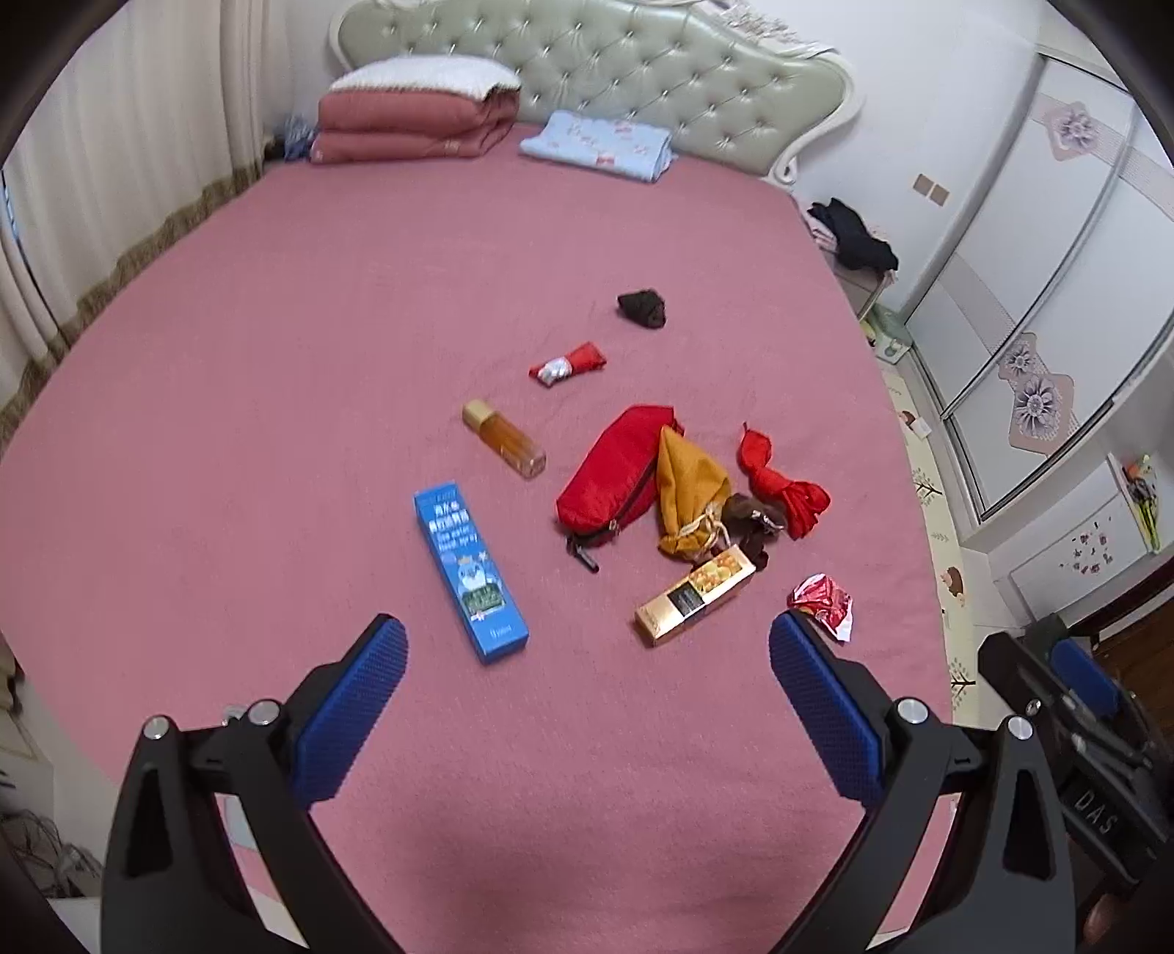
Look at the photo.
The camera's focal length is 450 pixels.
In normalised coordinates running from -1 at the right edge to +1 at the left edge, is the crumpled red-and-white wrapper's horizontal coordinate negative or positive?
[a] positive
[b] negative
[b] negative
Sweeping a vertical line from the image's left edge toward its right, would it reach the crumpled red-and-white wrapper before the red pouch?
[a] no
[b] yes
[a] no
